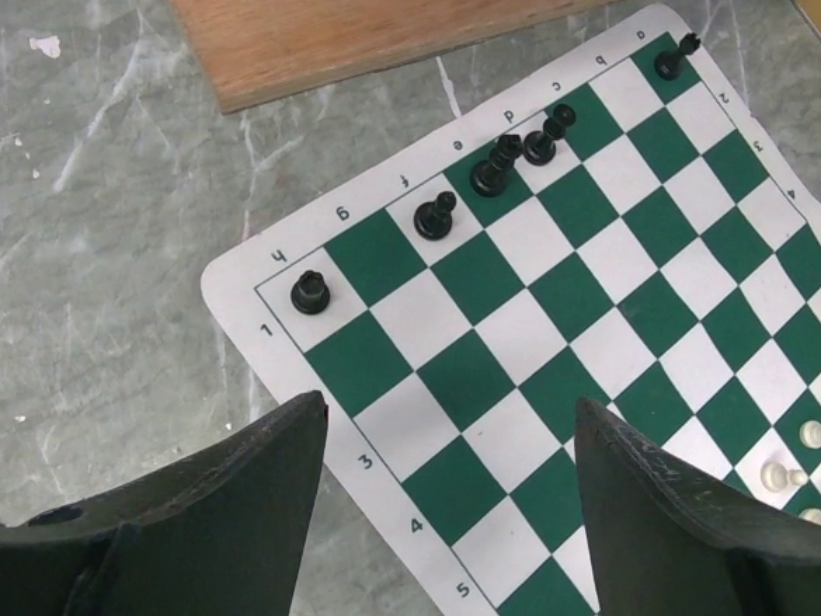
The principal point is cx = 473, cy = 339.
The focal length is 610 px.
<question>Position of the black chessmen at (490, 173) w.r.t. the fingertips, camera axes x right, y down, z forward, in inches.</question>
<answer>(0.6, -4.0, 6.3)</answer>
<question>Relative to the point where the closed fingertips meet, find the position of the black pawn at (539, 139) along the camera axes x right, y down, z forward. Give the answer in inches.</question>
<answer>(1.6, -4.8, 6.7)</answer>
